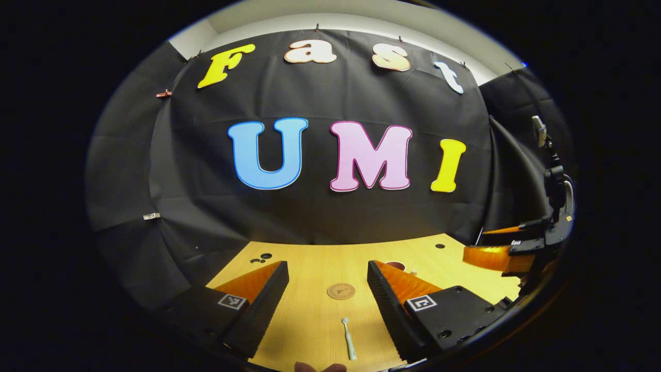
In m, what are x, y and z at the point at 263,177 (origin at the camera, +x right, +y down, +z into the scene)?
(-0.272, -0.055, 0.637)

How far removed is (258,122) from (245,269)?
669 millimetres

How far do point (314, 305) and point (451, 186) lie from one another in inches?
34.20

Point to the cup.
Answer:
(396, 265)

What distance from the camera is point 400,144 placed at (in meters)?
0.647

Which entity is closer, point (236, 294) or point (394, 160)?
point (236, 294)

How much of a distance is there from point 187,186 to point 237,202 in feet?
0.958

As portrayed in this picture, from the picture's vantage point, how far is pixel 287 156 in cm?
61.9

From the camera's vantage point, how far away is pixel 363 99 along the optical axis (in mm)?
583

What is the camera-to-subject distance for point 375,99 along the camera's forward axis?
0.585 metres

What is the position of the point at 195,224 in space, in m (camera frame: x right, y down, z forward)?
(-0.669, 0.195, 0.602)

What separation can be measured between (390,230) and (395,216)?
3.56 inches

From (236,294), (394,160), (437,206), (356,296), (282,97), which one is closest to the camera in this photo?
(236,294)

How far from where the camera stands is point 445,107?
0.585 metres

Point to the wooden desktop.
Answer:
[320, 320]

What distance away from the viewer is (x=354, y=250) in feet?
2.448

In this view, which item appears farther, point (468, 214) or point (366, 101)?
point (468, 214)

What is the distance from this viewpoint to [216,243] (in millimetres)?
669

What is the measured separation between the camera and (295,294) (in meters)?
0.428
